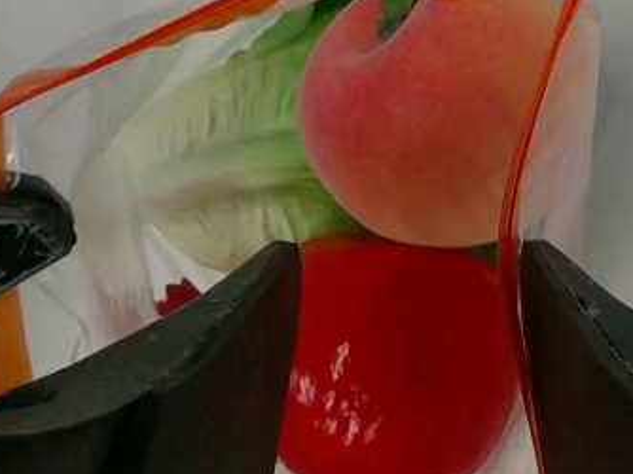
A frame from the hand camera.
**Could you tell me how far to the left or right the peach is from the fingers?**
0.4 cm right

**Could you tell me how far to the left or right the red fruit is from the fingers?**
0.5 cm left

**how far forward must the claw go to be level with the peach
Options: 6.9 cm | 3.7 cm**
3.7 cm

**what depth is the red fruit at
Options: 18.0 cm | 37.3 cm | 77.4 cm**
18.0 cm

